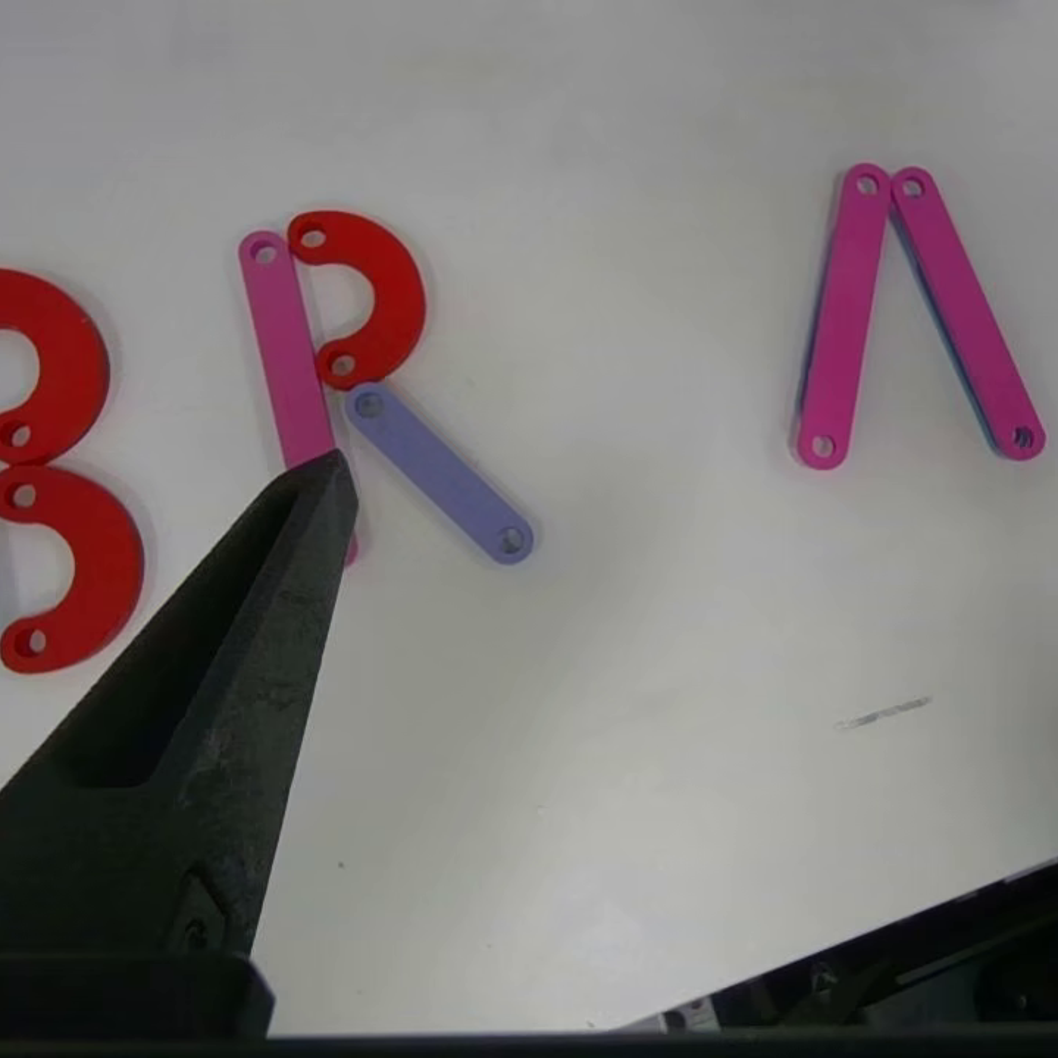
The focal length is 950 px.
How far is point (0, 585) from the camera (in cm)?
32.1
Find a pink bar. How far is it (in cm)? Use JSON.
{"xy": [964, 310], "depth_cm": 39.0}
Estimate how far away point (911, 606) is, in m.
0.38
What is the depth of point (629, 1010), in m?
0.33
